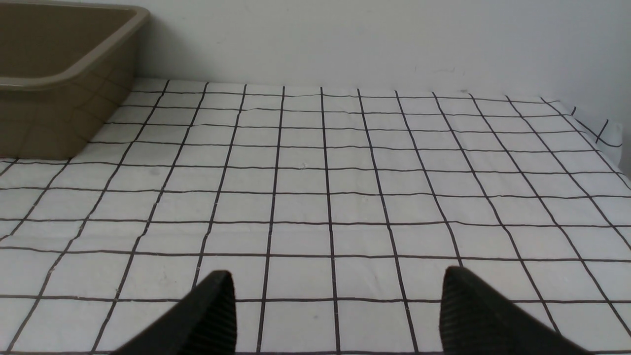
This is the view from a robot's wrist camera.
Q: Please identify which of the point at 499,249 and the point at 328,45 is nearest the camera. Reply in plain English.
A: That would be the point at 499,249.
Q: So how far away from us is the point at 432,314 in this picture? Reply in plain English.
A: 0.296 m from the camera.
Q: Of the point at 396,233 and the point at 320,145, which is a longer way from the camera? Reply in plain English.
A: My answer is the point at 320,145.
